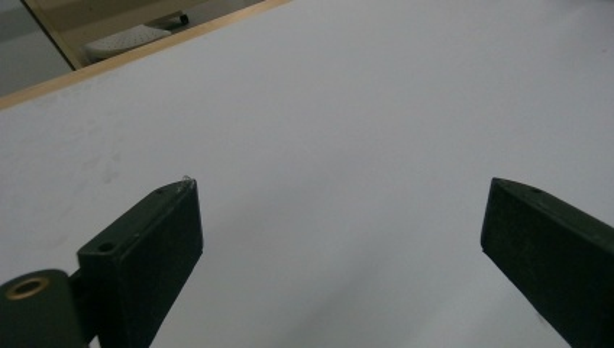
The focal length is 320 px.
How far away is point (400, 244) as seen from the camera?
17.5 cm

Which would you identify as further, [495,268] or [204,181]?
[204,181]

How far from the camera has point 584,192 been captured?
0.183 metres

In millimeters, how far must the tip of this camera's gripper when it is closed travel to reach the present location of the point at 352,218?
81

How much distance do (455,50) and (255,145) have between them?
0.710 feet

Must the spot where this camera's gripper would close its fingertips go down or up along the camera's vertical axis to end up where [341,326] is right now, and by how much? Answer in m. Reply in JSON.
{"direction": "down", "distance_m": 0.066}

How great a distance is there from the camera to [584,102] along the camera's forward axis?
9.16 inches

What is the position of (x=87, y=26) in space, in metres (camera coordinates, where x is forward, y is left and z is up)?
(1.136, 0.802, 0.537)

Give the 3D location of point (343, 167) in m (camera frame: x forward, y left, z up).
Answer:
(0.217, -0.025, 0.005)

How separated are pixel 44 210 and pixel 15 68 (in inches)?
48.45

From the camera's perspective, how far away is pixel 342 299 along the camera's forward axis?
0.520 ft

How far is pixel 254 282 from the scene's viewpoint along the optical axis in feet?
0.557

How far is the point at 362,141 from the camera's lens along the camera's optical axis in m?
0.232

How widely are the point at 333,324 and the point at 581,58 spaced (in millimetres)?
307

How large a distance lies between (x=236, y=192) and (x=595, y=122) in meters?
0.255

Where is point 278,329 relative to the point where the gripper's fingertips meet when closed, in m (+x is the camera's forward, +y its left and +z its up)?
(0.039, 0.024, -0.068)

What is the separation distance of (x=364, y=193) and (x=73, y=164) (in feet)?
0.763

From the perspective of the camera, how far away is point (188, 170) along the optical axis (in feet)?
0.765

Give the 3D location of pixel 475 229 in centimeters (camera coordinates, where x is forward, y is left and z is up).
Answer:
(17.5, -9.4, -3.1)

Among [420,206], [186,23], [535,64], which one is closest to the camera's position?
[420,206]

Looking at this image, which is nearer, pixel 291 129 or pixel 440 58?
pixel 291 129

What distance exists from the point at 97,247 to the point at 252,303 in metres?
0.114

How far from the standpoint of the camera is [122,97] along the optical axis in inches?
12.31

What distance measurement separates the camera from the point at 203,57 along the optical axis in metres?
0.351

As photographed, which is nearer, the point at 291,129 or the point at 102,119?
the point at 291,129

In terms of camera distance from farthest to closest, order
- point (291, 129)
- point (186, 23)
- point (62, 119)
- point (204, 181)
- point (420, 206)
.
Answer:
point (186, 23)
point (62, 119)
point (291, 129)
point (204, 181)
point (420, 206)

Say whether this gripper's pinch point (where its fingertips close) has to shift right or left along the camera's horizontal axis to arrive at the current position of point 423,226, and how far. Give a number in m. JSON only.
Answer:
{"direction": "right", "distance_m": 0.057}
